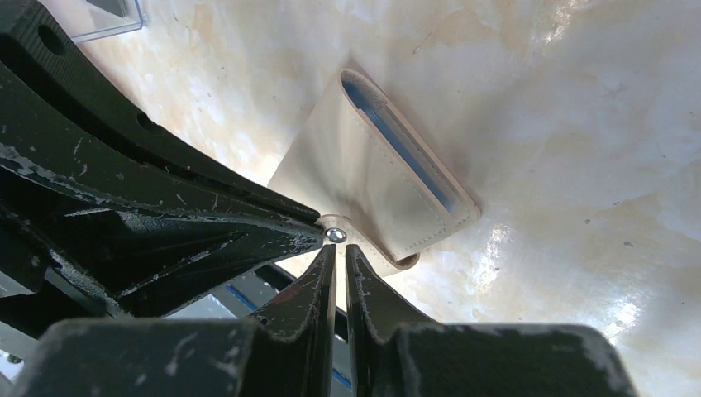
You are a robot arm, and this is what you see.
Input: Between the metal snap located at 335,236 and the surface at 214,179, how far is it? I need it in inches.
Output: Roughly 2.2 in in a straight line.
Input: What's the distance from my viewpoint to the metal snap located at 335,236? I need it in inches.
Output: Depth: 6.2 in.
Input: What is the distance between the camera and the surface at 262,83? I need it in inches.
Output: Estimated at 7.3 in.
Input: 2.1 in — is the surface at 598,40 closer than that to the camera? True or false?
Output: False
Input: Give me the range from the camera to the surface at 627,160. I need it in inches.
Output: It's roughly 3.9 in from the lens.
